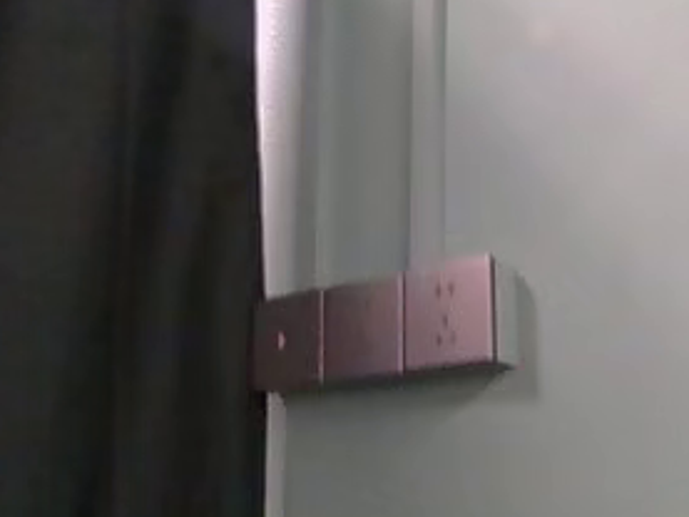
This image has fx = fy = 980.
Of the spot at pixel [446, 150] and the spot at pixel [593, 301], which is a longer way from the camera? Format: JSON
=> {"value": "spot at pixel [446, 150]"}
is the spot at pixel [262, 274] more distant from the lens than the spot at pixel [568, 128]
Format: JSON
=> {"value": true}
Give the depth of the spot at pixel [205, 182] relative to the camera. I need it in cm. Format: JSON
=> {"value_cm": 94.7}
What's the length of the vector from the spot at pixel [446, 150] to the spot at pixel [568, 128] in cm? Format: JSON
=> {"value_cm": 12.0}
